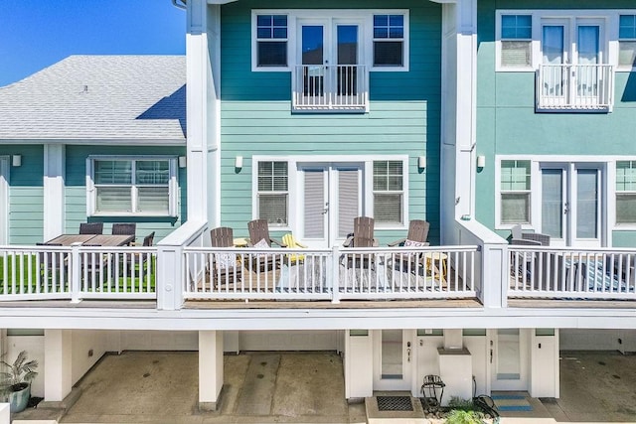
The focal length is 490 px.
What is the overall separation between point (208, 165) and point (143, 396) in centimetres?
476

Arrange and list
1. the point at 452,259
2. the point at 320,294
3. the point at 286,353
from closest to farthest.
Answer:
the point at 320,294, the point at 452,259, the point at 286,353

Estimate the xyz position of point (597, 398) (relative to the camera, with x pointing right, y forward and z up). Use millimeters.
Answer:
(5449, 9461, -3639)

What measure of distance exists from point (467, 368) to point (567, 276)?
265cm

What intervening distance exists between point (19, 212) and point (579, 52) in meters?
11.8

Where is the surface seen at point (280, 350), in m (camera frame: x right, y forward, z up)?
(-0.86, 11.25, -3.20)

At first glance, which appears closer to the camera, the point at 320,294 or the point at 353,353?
the point at 320,294

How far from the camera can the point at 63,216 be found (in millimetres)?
10094

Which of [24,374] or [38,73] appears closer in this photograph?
[24,374]

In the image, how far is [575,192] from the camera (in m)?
9.73

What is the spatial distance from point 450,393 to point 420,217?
3.47 m

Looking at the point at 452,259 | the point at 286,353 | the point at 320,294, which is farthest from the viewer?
the point at 286,353

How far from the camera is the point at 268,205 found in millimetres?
10102

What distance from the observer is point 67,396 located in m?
9.48

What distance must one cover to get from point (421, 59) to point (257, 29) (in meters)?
3.38

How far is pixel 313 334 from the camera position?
1116cm

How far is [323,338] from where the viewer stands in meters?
11.2

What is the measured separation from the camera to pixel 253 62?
9.85 metres

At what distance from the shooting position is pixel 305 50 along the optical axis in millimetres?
9820

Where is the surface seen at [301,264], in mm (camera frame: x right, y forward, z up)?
(-306, 9062, -983)

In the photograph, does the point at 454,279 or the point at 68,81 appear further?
the point at 68,81

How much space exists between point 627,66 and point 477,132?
125 inches

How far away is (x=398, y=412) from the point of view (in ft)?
29.6
